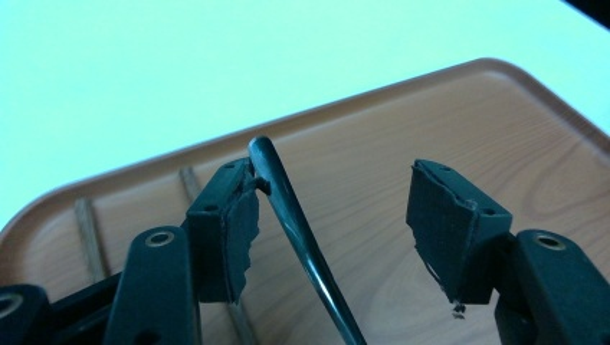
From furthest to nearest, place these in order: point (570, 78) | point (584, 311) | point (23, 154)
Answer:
point (570, 78) > point (23, 154) > point (584, 311)

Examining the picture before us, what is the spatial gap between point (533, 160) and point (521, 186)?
1.22 inches

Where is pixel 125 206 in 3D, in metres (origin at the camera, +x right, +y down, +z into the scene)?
(-0.092, 0.017, 0.160)

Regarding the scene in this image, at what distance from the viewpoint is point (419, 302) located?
0.510 feet

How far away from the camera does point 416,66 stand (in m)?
0.272

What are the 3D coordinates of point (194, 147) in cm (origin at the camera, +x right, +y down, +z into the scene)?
(-6.2, -1.5, 17.6)

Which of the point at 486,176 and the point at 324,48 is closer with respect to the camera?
the point at 486,176

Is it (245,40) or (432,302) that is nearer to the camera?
(432,302)

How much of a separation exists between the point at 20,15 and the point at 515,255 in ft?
1.087

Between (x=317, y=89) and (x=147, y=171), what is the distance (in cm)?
13.1

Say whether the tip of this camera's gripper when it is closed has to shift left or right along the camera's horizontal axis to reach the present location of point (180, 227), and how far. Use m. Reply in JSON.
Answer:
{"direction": "left", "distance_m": 0.038}

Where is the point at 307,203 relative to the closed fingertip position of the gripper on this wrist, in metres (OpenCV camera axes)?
(-0.008, 0.010, 0.064)

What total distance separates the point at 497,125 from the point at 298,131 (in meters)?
0.158

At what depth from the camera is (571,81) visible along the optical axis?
0.299m

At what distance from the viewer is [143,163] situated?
6.52 inches

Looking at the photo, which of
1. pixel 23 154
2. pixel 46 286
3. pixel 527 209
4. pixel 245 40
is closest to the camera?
pixel 46 286

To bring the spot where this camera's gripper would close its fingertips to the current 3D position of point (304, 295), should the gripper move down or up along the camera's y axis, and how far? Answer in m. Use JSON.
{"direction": "down", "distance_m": 0.051}

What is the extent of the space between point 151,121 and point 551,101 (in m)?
0.311

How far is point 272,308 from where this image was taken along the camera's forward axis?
0.144m

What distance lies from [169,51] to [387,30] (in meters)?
0.197

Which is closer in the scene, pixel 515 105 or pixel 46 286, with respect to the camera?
pixel 46 286

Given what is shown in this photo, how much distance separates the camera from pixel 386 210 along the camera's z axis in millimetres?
183

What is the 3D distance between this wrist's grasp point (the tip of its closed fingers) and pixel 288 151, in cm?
8.7

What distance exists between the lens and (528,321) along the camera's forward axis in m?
0.061

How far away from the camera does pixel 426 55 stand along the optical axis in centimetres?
28.5

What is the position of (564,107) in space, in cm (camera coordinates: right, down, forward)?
(21.3, -5.4, 25.5)

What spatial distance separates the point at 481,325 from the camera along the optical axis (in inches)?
6.07
